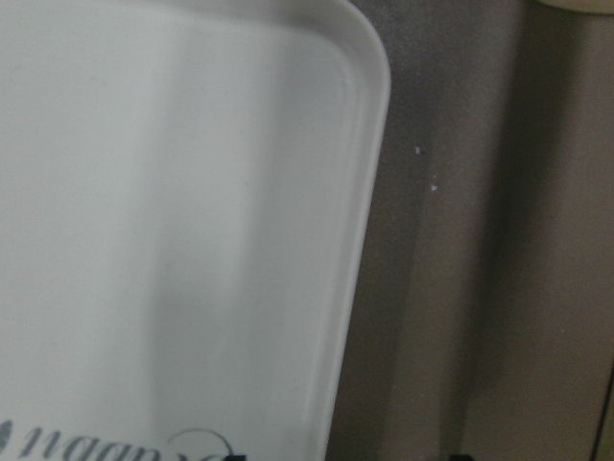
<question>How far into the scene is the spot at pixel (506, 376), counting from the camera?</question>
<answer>approx. 159 mm</answer>
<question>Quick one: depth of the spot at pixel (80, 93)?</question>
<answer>approx. 163 mm</answer>
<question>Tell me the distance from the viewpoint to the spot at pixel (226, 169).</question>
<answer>approx. 162 mm</answer>
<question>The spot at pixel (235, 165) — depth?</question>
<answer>approx. 162 mm</answer>
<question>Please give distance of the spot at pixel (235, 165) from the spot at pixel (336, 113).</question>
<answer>approx. 42 mm</answer>
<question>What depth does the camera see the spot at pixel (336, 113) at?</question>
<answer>approx. 164 mm</answer>
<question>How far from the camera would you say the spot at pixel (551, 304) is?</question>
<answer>approx. 161 mm</answer>
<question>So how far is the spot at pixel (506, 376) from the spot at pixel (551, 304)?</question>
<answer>approx. 31 mm</answer>
